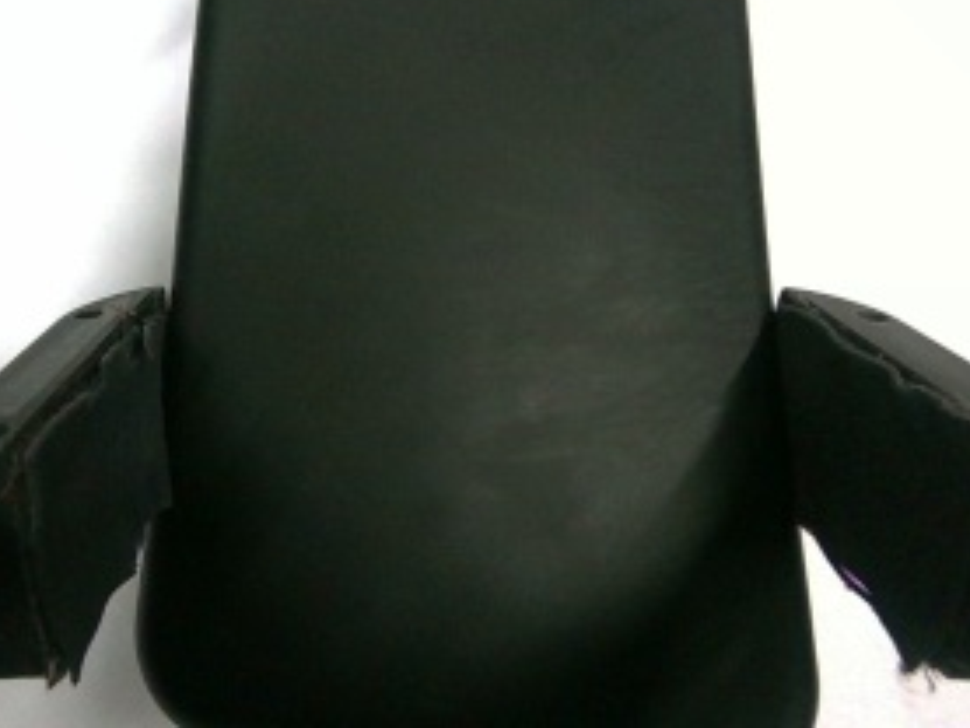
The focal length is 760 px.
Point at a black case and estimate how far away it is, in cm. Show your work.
Location: (474, 540)
Opposite edges: (173, 308), (768, 308)
Size in the image = 768 - 173 = 595 px
True size ≈ 7.3 cm
Distance = focal length × true size / size in the image = 760 × 7.3 / 595 = 9.3 cm
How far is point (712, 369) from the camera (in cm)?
8.9
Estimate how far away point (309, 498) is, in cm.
8.6
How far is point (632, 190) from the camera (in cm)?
9.5
